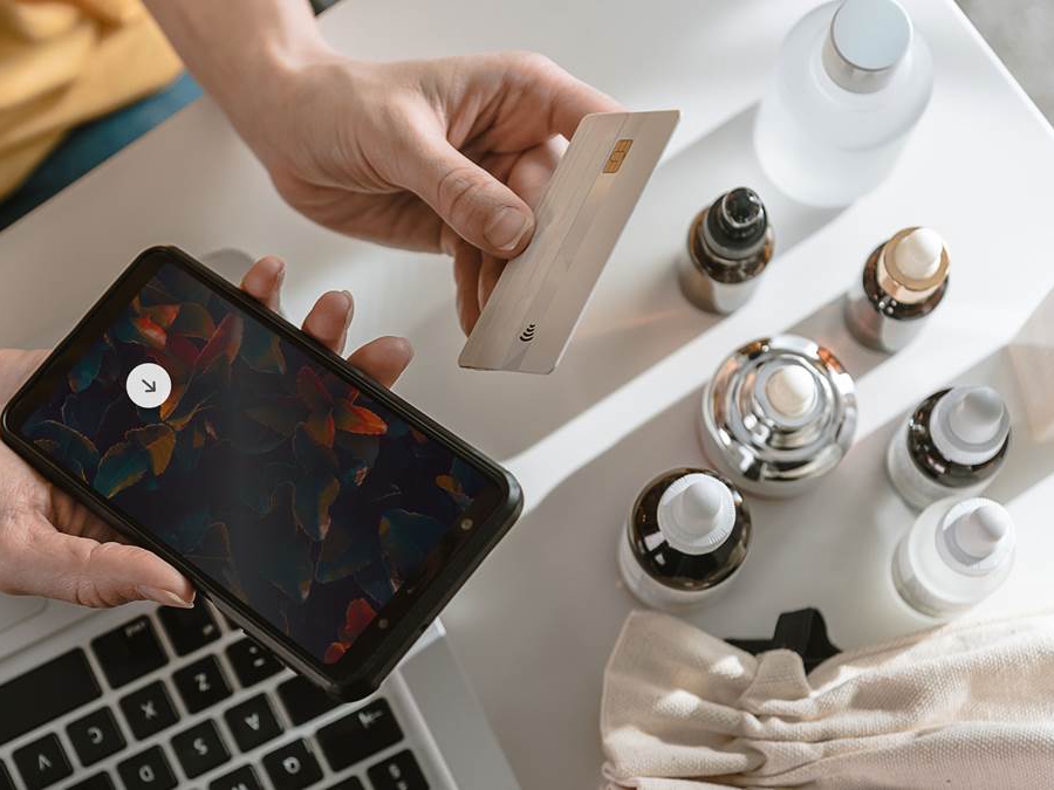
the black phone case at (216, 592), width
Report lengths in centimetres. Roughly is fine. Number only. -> 8
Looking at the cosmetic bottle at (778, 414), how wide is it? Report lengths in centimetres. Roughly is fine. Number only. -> 5
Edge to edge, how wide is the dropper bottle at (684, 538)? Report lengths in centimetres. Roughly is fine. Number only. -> 4
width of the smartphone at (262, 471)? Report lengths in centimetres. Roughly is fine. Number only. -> 8
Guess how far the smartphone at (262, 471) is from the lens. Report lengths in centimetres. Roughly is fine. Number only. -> 57
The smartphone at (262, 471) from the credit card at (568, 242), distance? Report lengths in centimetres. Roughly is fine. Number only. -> 12
